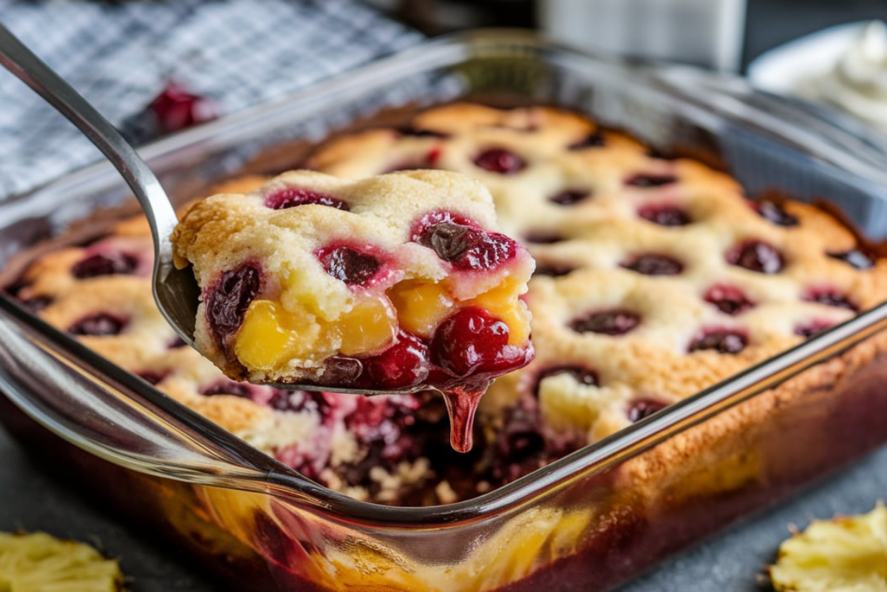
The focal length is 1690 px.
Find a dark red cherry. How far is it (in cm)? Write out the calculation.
Position in the image: (463, 241)
Endpoints: (416, 226), (513, 257)
Size in pixels = √((513 − 416)² + (257 − 226)²) = 102 px
Physical size ≈ 2.2 cm
Distance = focal length × physical size ÷ size in pixels = 1690 × 2.2 ÷ 102 = 36.5 cm
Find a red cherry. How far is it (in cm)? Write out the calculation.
Position in the image: (470, 342)
Endpoints: (431, 352), (508, 332)
Size in pixels = √((508 − 431)² + (352 − 332)²) = 80 px
Physical size ≈ 1.7 cm
Distance = focal length × physical size ÷ size in pixels = 1690 × 1.7 ÷ 80 = 35.9 cm
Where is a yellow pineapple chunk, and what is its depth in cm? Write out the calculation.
Position in the image: (274, 335)
Endpoints: (234, 344), (319, 325)
Size in pixels = √((319 − 234)² + (344 − 325)²) = 87 px
Physical size ≈ 1.8 cm
Distance = focal length × physical size ÷ size in pixels = 1690 × 1.8 ÷ 87 = 35.0 cm
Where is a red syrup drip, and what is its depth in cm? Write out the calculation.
Position in the image: (462, 414)
Endpoints: (458, 451), (465, 388)
Size in pixels = √((465 − 458)² + (451 − 388)²) = 63 px
Physical size ≈ 1.4 cm
Distance = focal length × physical size ÷ size in pixels = 1690 × 1.4 ÷ 63 = 37.6 cm
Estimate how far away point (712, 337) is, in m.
0.438
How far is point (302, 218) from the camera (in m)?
0.374
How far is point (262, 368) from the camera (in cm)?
35.2
